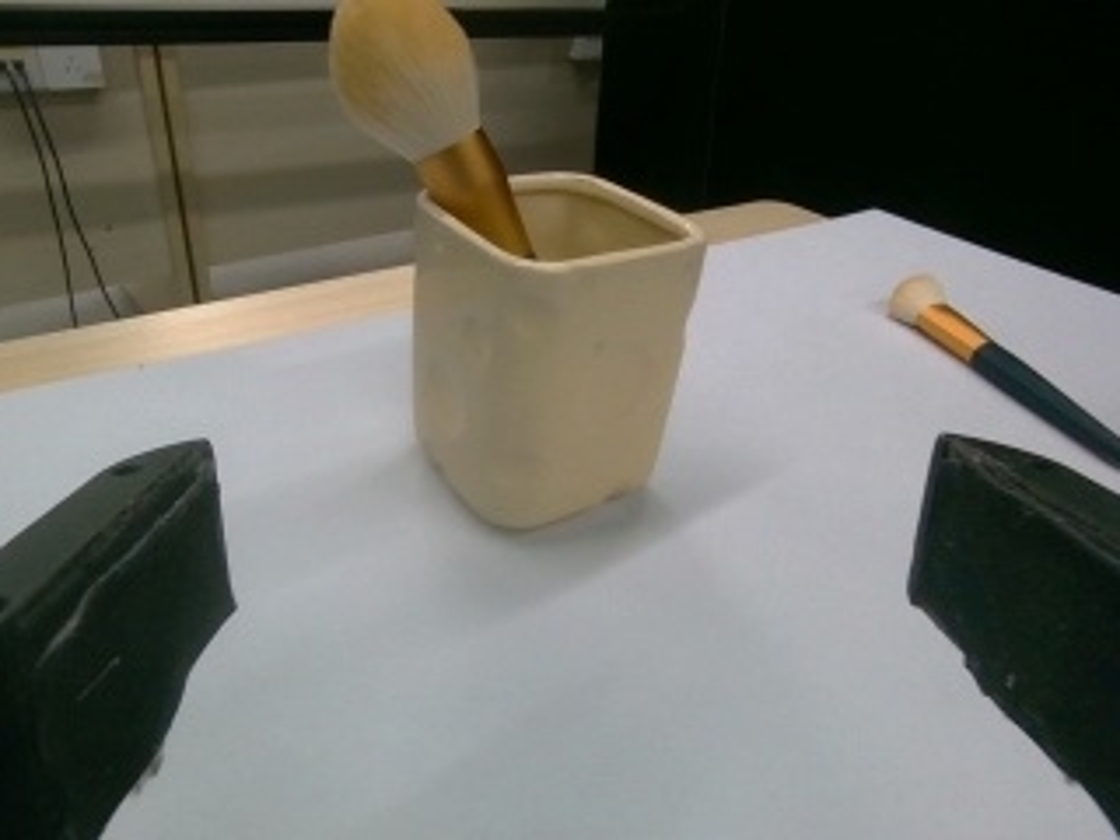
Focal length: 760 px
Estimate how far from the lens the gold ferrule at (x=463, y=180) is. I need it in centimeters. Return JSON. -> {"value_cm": 25.0}
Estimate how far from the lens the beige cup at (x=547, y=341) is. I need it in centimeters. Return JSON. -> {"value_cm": 23.4}
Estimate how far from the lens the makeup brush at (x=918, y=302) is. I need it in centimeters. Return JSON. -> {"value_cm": 45.3}
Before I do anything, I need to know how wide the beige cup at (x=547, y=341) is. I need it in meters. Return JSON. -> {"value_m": 0.096}
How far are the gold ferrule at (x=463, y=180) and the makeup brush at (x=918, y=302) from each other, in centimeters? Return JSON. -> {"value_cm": 33.4}
